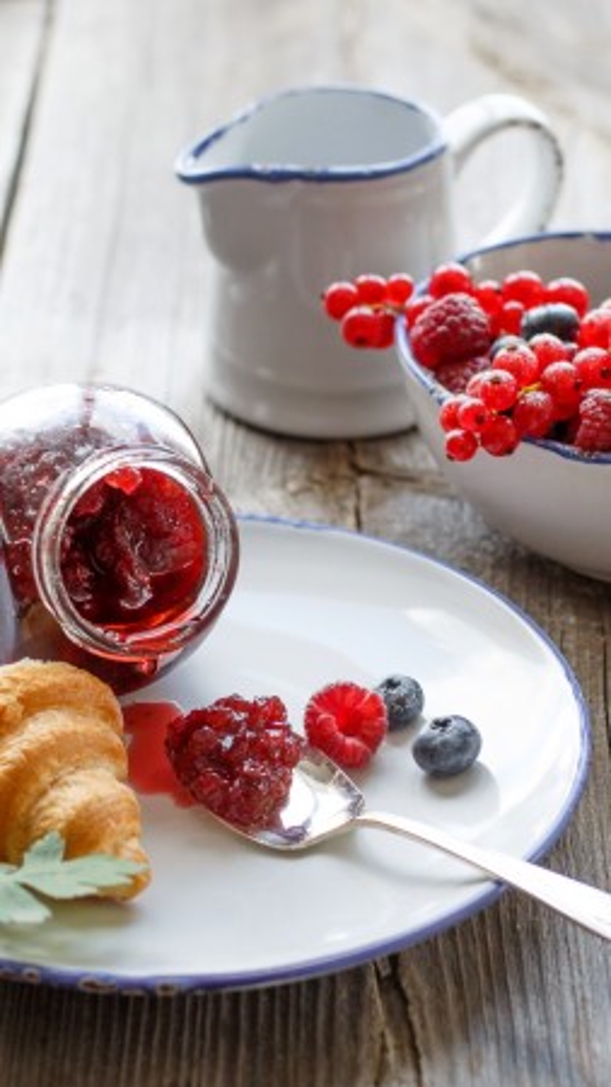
Question: Does a 5 cm opening suffice to grasp the pitcher handle seen at <542, 158> across its width? Write 1 for yes and 0 for no.
Answer: 1

Question: Does a 3 cm opening suffice to grasp the glass jar rim seen at <213, 535> across its width? Write 1 for yes and 0 for no.
Answer: 0

Question: Does a 3 cm opening suffice to grasp the blueberry seen at <447, 747> across its width? Write 1 for yes and 0 for no.
Answer: 1

Question: Distance of the glass jar rim seen at <213, 535> relative to the blueberry seen at <447, 747>, in cm? Just the number.
Answer: 7.2

Question: Of the glass jar rim seen at <213, 535> and the white ceramic pitcher seen at <336, 228>, which has the smaller depth?
Answer: glass jar rim

Question: Find the real distance, not the image one, between the white ceramic pitcher seen at <336, 228> and the pitcher handle seen at <542, 158>. (Unit: cm) Just the number.
Answer: 7.9

